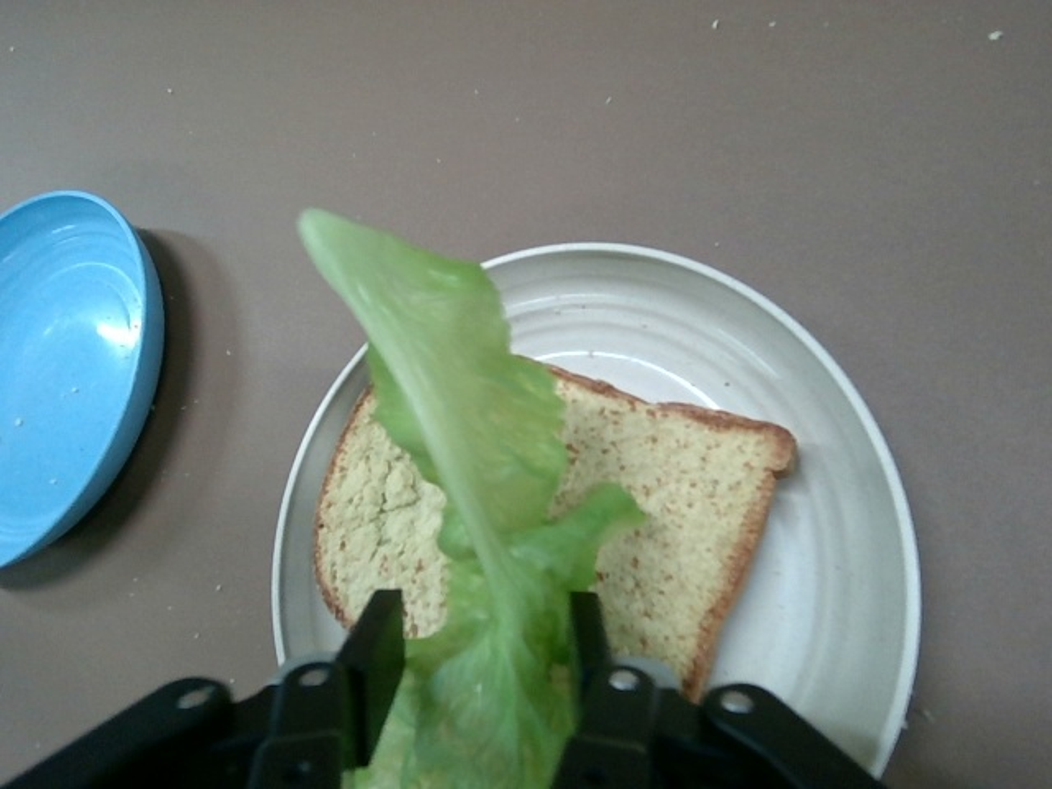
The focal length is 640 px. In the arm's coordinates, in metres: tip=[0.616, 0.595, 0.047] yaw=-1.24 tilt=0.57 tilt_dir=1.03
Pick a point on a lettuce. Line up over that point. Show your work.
Lettuce: pixel (484, 707)
Where the gripper would land: (488, 628)
Gap right in the picture ≈ 0.008 m
Gap up in the picture ≈ -0.016 m
Picture right, in the arm's axes = (cos(yaw), sin(yaw)) = (cos(-1.24), sin(-1.24)) = (0.325, -0.946)
Picture up, in the arm's axes = (-sin(yaw), cos(yaw)) = (0.946, 0.325)
Move = gap right · picture right + gap up · picture up = 0.008 · (0.325, -0.946) + (-0.016) · (0.946, 0.325) = (-0.013, -0.013) m
Target = tip + move = (0.616, 0.595) + (-0.013, -0.013) = (0.603, 0.582) m
Length of the move = √((-0.013)² + (-0.013)²) = 0.018 m
Already lined up (within 0.02 m)? 0.018 < 0.02, so yes
